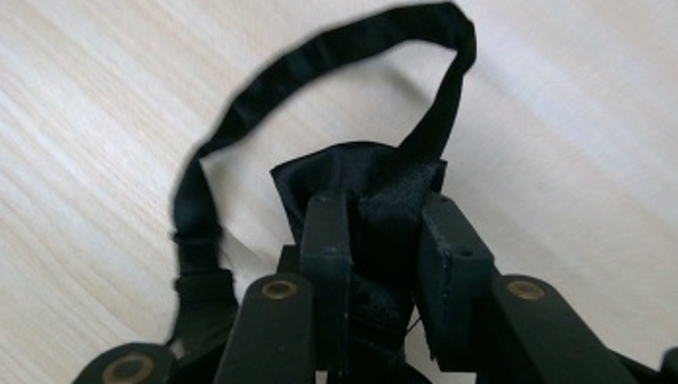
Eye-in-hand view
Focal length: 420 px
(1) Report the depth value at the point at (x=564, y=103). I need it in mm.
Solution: approx. 139 mm
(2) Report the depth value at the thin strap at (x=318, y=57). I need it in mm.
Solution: approx. 140 mm
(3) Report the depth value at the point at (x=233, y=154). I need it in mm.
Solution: approx. 140 mm
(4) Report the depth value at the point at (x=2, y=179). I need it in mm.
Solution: approx. 141 mm
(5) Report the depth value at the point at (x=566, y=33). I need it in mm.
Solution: approx. 140 mm
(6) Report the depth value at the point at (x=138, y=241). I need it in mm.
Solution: approx. 139 mm
